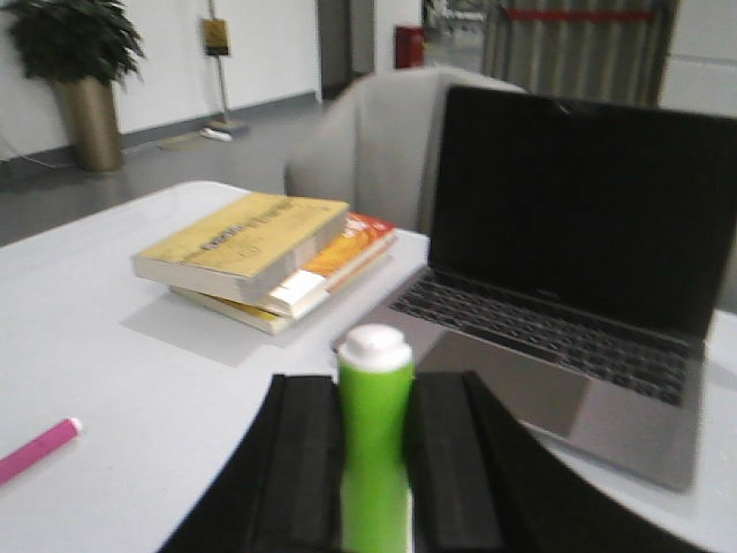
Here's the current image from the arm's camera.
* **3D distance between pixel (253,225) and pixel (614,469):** 42.6 cm
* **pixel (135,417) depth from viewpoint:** 45.7 cm
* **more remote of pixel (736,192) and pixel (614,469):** Pixel (736,192)
